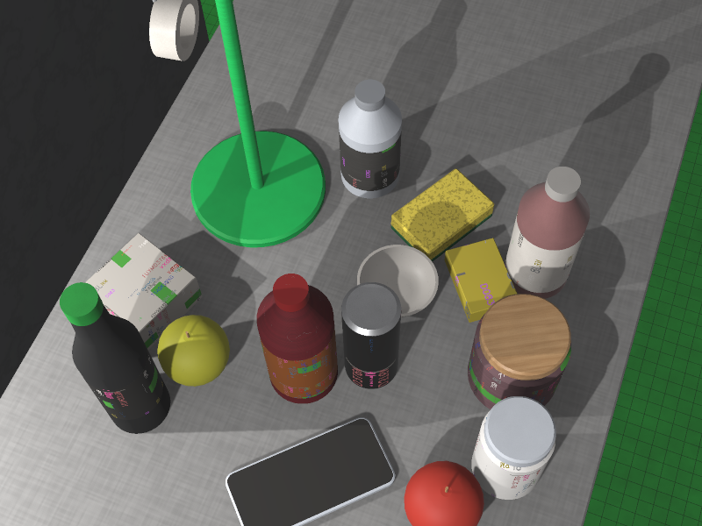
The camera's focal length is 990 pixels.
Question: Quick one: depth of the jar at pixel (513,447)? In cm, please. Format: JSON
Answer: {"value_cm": 82.7}

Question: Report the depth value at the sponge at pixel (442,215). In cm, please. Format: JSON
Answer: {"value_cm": 103.8}

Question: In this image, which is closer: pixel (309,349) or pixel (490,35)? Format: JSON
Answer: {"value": "pixel (309,349)"}

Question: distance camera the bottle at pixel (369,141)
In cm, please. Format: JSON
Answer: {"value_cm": 99.0}

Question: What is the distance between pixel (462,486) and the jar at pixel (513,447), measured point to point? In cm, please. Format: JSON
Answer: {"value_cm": 6.5}

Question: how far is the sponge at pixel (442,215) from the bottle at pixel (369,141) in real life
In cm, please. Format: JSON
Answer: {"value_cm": 11.6}

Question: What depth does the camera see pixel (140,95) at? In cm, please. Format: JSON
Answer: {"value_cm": 155.5}

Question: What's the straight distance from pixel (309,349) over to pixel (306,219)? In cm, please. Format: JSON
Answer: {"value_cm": 23.0}

